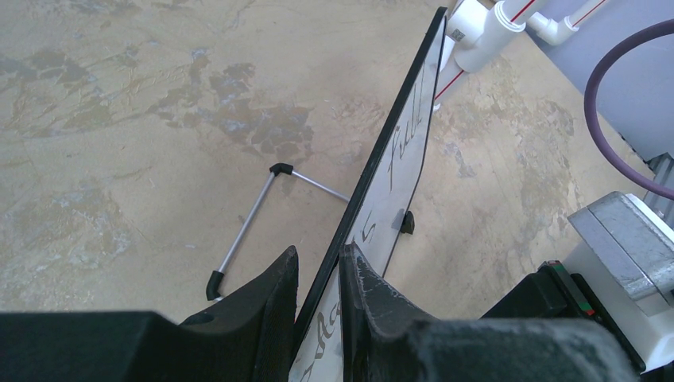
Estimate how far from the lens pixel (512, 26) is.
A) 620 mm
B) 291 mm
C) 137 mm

B) 291 mm

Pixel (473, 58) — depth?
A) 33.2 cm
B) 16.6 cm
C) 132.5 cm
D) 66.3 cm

A) 33.2 cm

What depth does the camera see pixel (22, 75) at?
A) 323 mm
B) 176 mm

A) 323 mm

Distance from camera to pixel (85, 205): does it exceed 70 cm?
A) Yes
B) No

B) No

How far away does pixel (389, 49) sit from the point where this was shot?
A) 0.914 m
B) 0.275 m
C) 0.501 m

C) 0.501 m

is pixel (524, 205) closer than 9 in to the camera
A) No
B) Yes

A) No

